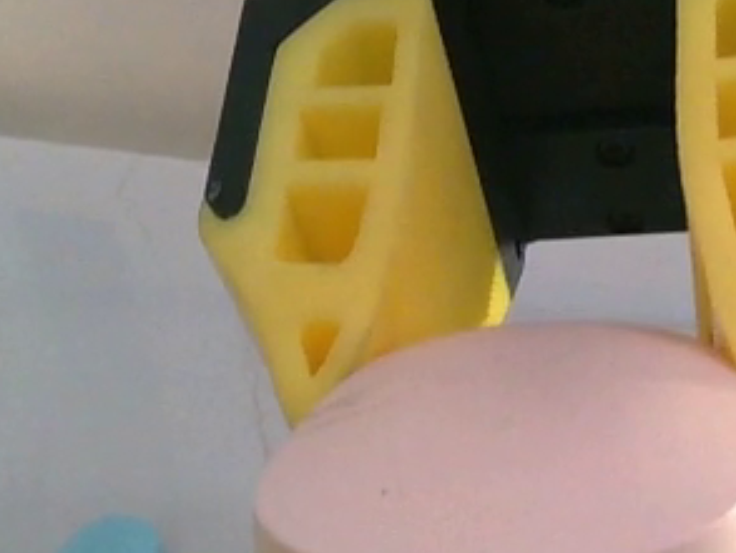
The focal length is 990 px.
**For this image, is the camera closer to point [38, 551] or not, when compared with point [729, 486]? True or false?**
false

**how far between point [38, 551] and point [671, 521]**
approx. 0.458 m

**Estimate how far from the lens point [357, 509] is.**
approx. 0.068 m

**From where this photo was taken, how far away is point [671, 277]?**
approx. 0.611 m

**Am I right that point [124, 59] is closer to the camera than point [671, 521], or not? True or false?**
false

